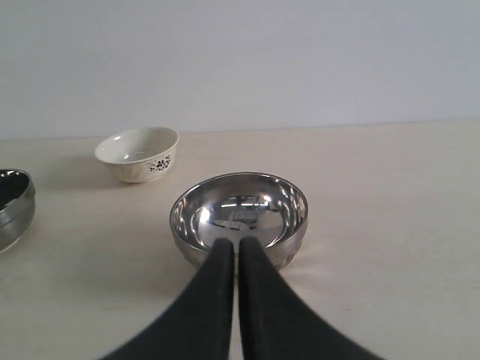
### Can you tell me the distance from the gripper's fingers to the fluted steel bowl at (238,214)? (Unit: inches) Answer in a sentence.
The Euclidean distance from the gripper fingertips to the fluted steel bowl at (238,214) is 11.2 inches.

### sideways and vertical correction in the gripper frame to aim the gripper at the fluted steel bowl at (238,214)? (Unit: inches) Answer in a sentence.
The sideways and vertical offset from the gripper's axis to the fluted steel bowl at (238,214) is 0.1 inches to the right and 4.7 inches down.

